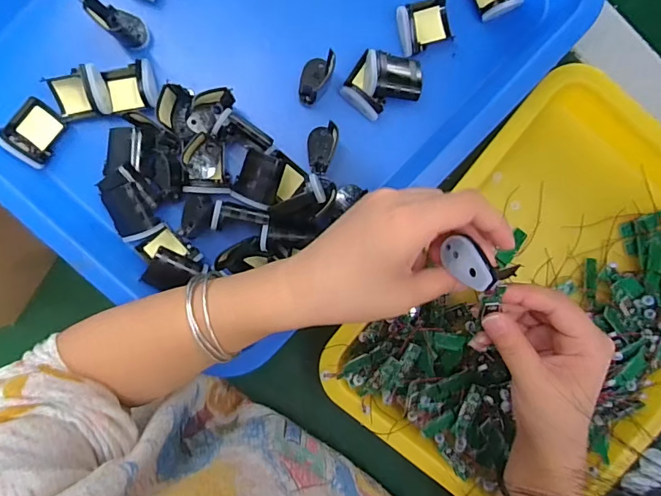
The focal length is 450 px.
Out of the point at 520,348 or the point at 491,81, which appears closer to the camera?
the point at 520,348

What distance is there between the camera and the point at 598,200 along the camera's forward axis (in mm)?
382

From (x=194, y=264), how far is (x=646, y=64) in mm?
415

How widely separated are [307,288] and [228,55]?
0.228 m

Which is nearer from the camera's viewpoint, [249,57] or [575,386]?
[575,386]

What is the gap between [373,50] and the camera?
1.151 ft

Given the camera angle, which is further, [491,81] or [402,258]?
[491,81]

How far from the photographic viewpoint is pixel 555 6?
34.7 centimetres

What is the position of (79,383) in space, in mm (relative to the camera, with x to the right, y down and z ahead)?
(-146, 79, 263)

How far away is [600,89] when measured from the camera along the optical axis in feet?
1.147

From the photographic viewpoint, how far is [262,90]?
37.2 cm

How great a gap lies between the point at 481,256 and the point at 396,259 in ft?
0.170

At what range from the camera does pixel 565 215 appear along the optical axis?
0.384 m

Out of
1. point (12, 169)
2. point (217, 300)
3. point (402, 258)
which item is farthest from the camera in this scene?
point (12, 169)

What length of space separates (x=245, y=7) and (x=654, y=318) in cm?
41.9

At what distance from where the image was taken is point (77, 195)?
358mm

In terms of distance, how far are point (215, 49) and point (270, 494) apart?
12.97 inches

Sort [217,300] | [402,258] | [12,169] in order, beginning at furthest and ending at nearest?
[12,169] > [217,300] > [402,258]

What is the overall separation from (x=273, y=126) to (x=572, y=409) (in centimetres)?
29.4

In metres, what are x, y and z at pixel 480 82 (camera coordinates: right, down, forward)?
(0.119, -0.131, 0.358)

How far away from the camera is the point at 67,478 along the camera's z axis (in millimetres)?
214

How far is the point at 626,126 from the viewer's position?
0.357 metres

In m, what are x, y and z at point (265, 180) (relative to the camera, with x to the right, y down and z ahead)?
(-0.050, -0.052, 0.346)
